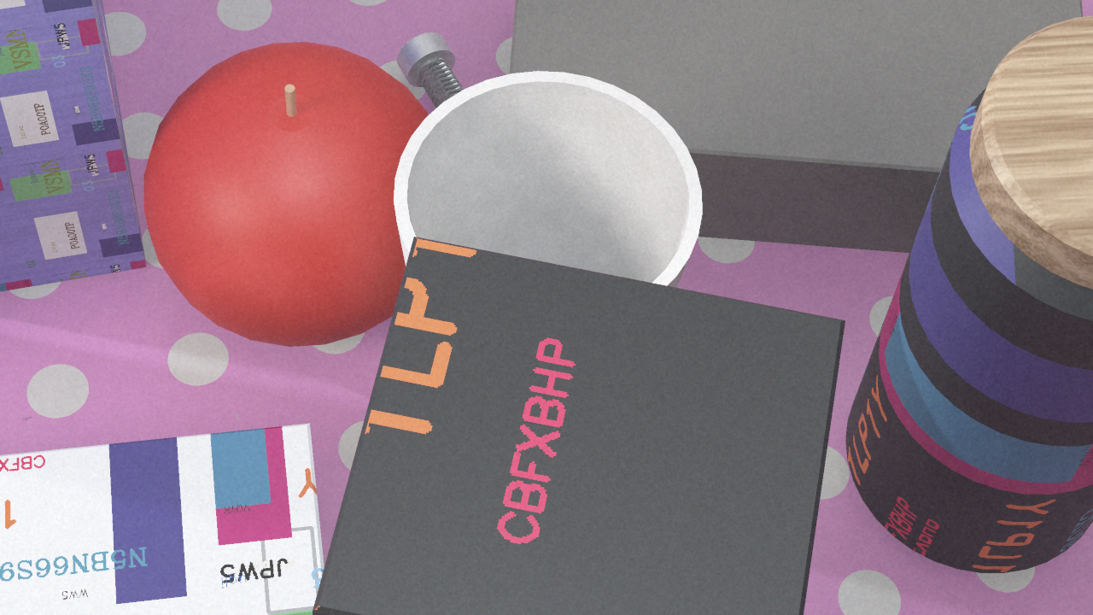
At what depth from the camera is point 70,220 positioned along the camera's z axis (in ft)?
1.846

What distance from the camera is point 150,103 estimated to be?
0.619 metres

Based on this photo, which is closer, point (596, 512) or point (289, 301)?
point (596, 512)

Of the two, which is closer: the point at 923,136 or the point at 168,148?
the point at 168,148

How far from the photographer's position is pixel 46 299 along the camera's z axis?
584 millimetres

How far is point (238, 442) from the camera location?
522 mm

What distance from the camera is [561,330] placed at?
350 millimetres

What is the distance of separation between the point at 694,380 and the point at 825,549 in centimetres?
22.4

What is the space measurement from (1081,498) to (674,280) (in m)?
0.122

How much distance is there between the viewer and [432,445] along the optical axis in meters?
0.338

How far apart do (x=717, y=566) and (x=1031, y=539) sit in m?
0.226

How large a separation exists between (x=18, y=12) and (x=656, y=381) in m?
0.213

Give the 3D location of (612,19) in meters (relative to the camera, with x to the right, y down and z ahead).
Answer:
(0.018, -0.080, 0.590)

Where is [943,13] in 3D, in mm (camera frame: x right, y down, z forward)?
(111, -82, 597)

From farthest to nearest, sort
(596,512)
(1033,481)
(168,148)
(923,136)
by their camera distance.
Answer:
(923,136)
(168,148)
(1033,481)
(596,512)

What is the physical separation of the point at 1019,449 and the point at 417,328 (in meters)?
0.196

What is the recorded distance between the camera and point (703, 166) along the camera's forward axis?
57.5 cm

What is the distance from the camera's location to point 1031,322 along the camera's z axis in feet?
1.477

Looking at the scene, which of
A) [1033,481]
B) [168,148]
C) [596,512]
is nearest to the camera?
[596,512]

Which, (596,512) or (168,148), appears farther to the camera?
(168,148)

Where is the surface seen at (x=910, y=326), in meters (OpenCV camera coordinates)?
(0.085, 0.004, 0.496)

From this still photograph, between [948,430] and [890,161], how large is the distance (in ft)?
0.318

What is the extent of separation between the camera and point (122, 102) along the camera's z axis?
0.619 m
